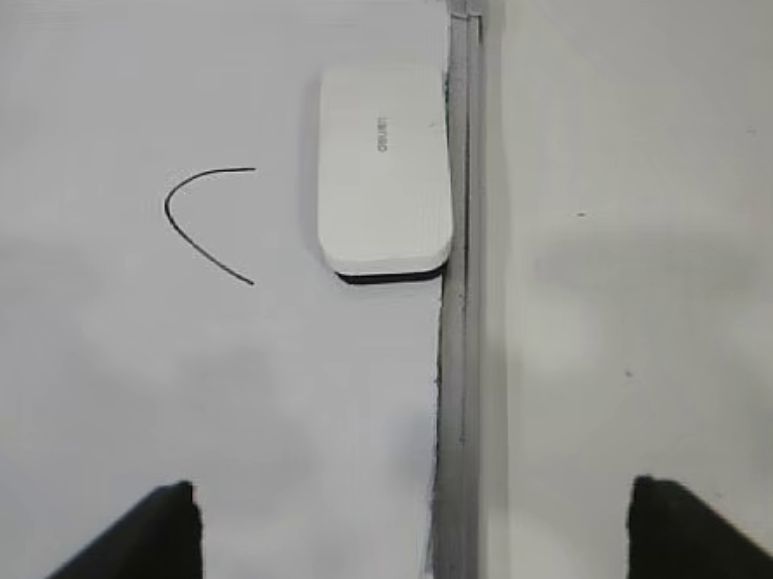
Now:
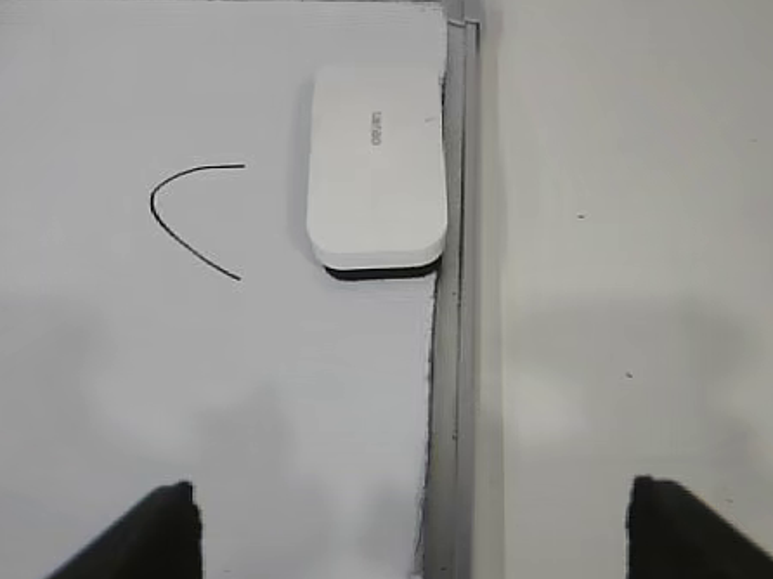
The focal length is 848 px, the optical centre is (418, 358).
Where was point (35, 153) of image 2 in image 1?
[49, 158]
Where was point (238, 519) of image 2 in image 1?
[257, 521]
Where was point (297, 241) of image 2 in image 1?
[307, 245]
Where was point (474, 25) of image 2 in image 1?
[476, 18]
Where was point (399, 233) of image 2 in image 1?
[406, 240]
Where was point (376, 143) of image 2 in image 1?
[382, 149]
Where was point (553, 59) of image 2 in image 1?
[556, 52]
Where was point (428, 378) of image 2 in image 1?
[436, 382]
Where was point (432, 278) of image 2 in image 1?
[439, 281]
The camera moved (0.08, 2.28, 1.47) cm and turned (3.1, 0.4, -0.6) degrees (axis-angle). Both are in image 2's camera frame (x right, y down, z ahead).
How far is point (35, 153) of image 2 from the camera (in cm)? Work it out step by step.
Same point in image 1: (49, 158)
Lens distortion: small
With the camera's turn undone = (49, 158) rotated by (-3.1, -0.4, 0.6) degrees = (48, 202)
Shift in y = 202 − 153 = 49 px
Pixels from centre = 202 − 358 = -156 px
Depth = (focal length × move down − pixels from centre × move ahead) / shift = (848 × 2.28 − (-156) × 1.47) / 49 = (1933.44 − (-229.32)) / 49 = 2162.76 / 49 = 44.1 cm
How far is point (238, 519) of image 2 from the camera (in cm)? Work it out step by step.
Same point in image 1: (257, 521)
Lens distortion: small
With the camera's turn undone = (257, 521) rotated by (-3.1, -0.4, 0.6) degrees = (247, 568)
Shift in y = 568 − 519 = 49 px
Pixels from centre = 568 − 358 = 210 px
Depth = (focal length × move down − pixels from centre × move ahead) / shift = (848 × 2.28 − 210 × 1.47) / 49 = (1933.44 − 308.7) / 49 = 1624.74 / 49 = 33.2 cm
